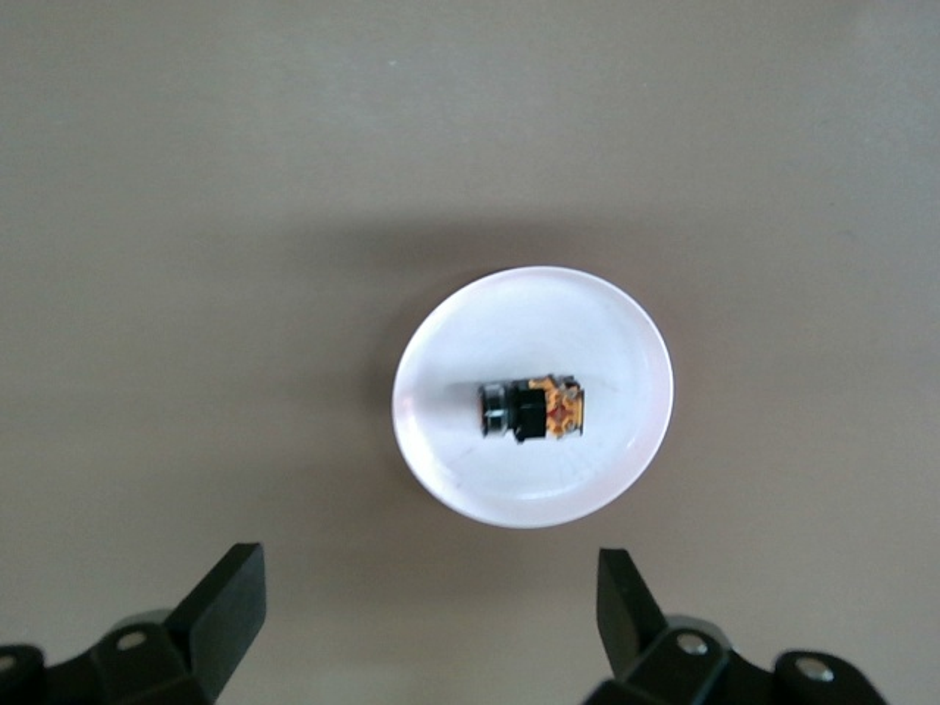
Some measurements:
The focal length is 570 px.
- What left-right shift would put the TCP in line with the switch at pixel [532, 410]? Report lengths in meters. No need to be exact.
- right 0.05 m
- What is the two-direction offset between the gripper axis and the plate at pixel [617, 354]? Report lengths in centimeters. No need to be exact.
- right 11 cm, up 3 cm
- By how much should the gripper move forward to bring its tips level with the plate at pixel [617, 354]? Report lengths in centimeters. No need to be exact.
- 22 cm
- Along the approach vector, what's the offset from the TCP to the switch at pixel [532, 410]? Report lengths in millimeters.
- 199 mm
